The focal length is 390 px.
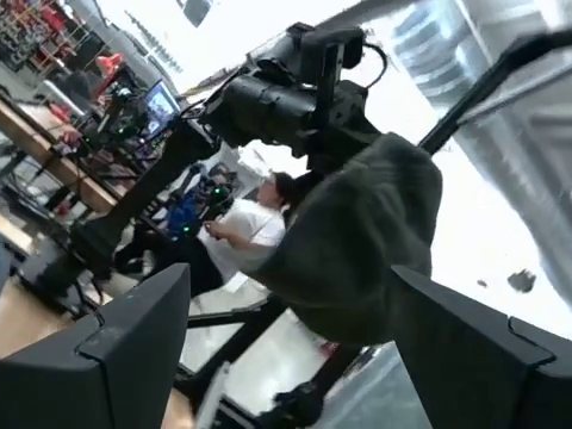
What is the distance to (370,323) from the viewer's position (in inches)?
12.07

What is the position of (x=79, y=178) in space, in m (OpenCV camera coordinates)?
(-0.923, -0.162, 1.641)

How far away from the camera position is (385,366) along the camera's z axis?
2.854 meters

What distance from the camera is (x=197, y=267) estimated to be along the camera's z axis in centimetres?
248.9

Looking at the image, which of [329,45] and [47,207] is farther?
[47,207]

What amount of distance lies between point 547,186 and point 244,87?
123.74 inches

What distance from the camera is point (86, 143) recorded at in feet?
5.988

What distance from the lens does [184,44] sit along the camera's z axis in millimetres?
4670

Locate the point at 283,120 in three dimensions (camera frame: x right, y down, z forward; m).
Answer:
(-0.004, -0.093, 0.386)

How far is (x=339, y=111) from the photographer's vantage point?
363mm

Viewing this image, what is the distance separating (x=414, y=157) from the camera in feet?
1.014

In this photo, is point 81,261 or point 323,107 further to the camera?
point 81,261

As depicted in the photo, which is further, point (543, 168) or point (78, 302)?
point (543, 168)

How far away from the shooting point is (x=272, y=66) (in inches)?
16.70

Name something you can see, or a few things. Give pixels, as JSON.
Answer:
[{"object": "person", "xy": [248, 227]}]

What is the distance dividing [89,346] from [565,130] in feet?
9.641

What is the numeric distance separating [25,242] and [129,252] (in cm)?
227.5

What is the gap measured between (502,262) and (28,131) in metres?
3.946
